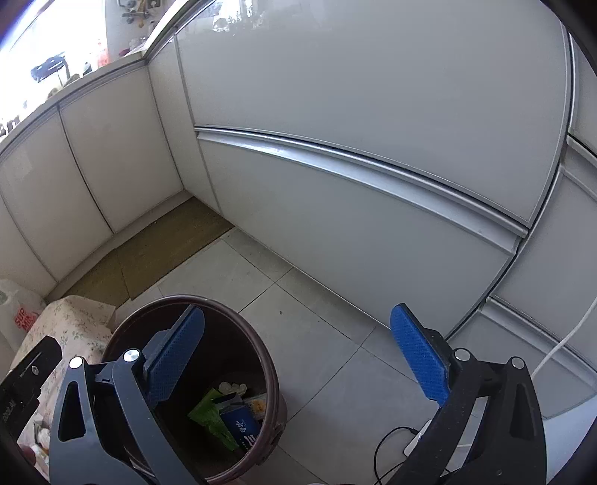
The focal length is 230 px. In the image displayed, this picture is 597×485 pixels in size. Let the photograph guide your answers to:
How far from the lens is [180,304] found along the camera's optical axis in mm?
280

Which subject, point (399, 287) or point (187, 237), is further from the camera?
point (187, 237)

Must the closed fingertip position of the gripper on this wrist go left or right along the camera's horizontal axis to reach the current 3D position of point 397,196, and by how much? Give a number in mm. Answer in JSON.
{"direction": "right", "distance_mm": 115}

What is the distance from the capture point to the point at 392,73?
164 millimetres

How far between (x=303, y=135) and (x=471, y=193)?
0.231 m

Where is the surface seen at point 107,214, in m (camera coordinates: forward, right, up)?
(0.725, -0.817, 0.123)

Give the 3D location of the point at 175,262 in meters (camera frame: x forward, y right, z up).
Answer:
(0.742, -0.441, -0.068)

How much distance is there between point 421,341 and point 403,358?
0.474m

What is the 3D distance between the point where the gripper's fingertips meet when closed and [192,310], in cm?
6.1

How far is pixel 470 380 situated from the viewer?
0.159 ft

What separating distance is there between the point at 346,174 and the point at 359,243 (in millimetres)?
114

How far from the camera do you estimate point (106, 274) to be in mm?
723

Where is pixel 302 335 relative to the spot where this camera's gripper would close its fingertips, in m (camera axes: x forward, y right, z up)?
(0.393, 0.008, -0.185)

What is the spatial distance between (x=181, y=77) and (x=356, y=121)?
1.719 ft

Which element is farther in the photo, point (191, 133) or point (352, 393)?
point (191, 133)

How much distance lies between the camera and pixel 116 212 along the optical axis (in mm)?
756

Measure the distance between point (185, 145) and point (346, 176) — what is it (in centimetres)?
63.7

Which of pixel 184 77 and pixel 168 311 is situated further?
pixel 184 77

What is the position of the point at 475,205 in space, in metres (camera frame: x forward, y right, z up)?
(0.177, 0.177, 0.038)

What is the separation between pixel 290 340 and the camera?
0.516 meters

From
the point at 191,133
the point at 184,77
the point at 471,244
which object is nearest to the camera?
the point at 471,244

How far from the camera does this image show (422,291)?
0.299 metres

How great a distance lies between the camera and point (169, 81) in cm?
49.3

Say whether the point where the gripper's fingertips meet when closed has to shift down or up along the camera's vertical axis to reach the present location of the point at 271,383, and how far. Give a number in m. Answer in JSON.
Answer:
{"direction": "down", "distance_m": 0.101}

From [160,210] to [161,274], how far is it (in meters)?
0.395

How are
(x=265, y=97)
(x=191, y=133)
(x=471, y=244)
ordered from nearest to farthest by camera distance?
(x=471, y=244) → (x=265, y=97) → (x=191, y=133)

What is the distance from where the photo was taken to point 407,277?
30.9 cm
